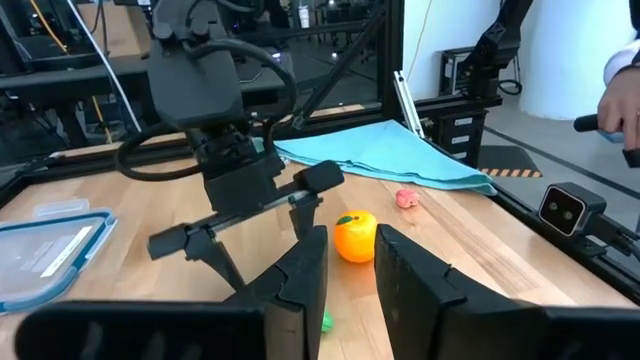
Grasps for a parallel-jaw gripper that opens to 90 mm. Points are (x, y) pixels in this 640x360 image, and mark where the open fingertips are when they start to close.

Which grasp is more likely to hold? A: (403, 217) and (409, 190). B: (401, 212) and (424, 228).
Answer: A

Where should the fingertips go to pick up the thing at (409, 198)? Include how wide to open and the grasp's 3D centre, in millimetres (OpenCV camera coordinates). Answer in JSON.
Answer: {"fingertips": [[392, 191], [421, 213]], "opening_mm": 63, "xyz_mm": [110, 25, 433]}

